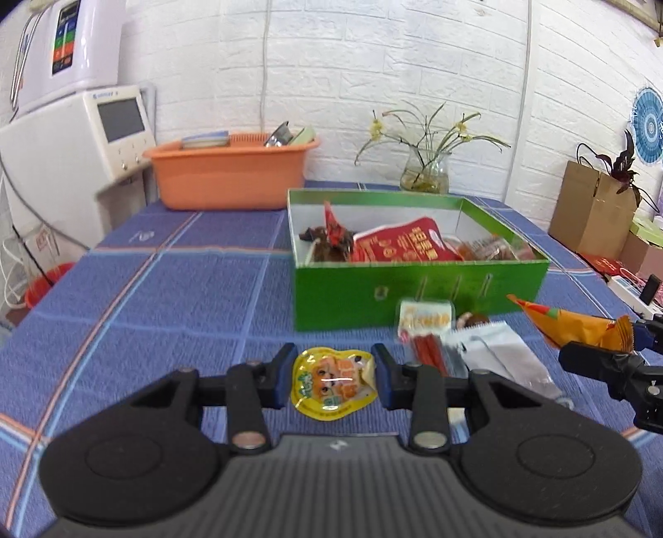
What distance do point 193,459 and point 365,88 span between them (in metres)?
0.75

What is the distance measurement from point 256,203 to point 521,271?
1.384ft

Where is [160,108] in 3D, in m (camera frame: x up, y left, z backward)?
(0.427, 0.461, -0.603)

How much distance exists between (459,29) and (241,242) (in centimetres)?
71.7

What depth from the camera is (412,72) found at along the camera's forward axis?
607 millimetres

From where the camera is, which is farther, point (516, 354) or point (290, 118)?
point (290, 118)

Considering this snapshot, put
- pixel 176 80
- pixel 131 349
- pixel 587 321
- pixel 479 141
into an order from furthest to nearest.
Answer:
1. pixel 479 141
2. pixel 176 80
3. pixel 131 349
4. pixel 587 321

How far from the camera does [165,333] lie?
25.1 centimetres

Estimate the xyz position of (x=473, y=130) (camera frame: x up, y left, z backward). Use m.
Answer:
(0.374, -0.340, -0.681)

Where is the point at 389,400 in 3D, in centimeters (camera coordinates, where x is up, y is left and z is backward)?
(-4.2, -1.6, -9.7)

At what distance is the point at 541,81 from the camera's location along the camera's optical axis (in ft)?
1.94

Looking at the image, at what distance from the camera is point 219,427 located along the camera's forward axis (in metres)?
0.18

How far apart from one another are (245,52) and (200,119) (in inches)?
7.89

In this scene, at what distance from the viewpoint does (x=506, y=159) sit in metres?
0.72

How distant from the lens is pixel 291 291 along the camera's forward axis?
32.7 cm

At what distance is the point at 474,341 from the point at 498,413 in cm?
20.0

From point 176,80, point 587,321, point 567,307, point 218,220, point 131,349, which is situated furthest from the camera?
point 176,80

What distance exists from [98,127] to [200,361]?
551mm

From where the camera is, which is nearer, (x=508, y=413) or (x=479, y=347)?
(x=508, y=413)

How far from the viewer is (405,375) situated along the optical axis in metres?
0.10

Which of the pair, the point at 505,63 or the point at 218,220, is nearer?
the point at 218,220

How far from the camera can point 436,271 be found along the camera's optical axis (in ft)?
0.86

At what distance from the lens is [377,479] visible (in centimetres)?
4.8
